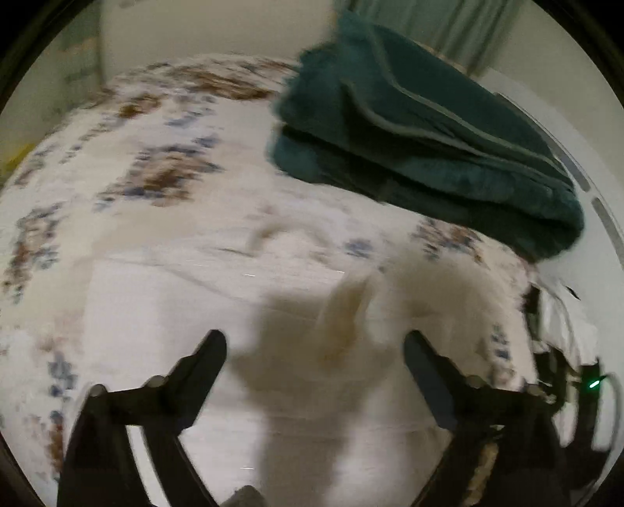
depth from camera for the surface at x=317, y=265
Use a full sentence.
In this image, the depth of the surface at x=317, y=265 is roughly 33.6 cm.
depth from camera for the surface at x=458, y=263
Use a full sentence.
In this image, the depth of the surface at x=458, y=263 is roughly 42.1 cm.
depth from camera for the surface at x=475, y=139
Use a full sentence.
In this image, the depth of the surface at x=475, y=139 is roughly 26.2 cm.
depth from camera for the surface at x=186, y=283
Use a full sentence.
In this image, the depth of the surface at x=186, y=283 is roughly 27.3 cm.
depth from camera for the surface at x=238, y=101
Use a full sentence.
In this image, the depth of the surface at x=238, y=101 is roughly 51.8 cm.
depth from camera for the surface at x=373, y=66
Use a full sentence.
In this image, the depth of the surface at x=373, y=66 is roughly 23.5 cm.
